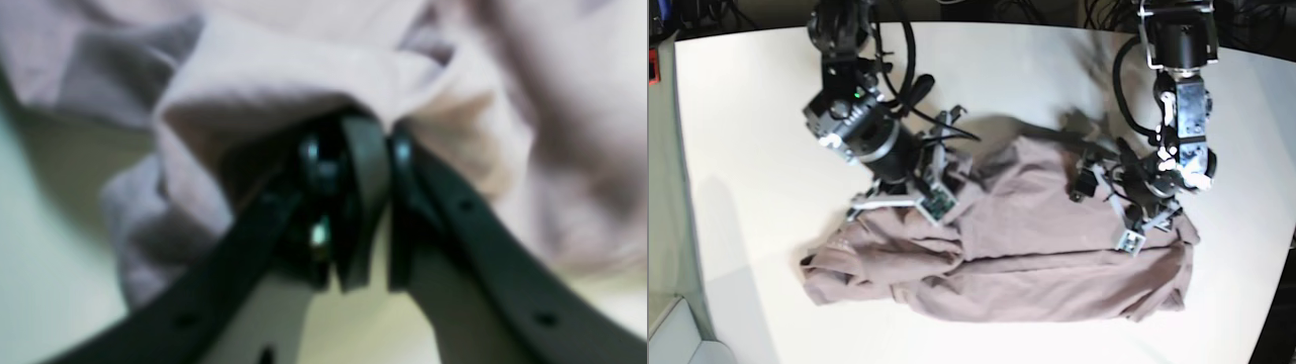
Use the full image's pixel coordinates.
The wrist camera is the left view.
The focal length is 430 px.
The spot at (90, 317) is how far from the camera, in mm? 216 mm.
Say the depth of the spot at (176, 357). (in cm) Around 5.3 cm.
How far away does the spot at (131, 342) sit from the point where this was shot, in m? That's 0.056 m.
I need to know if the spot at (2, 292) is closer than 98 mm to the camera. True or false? False
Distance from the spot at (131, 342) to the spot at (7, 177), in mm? Straight line: 208 mm.
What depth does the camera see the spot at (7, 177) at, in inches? 8.7 in, roughly.
